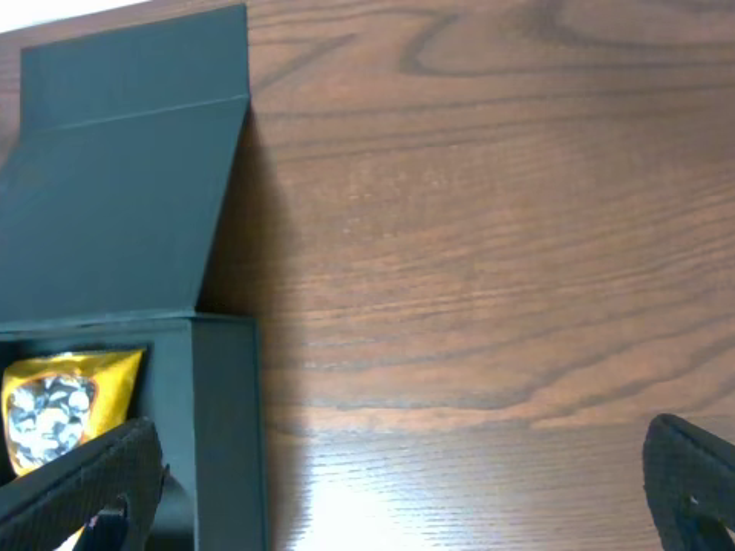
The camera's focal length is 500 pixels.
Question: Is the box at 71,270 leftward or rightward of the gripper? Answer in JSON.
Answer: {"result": "left"}

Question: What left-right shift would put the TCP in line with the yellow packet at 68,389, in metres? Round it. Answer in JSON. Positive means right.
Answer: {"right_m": -0.22}

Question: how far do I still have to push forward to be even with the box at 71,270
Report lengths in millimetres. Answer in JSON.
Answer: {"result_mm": 206}

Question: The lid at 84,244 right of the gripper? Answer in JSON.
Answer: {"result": false}

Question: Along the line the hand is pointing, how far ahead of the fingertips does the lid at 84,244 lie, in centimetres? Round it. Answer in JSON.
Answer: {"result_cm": 22}

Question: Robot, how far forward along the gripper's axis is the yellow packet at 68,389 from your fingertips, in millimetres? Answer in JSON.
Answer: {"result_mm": 195}

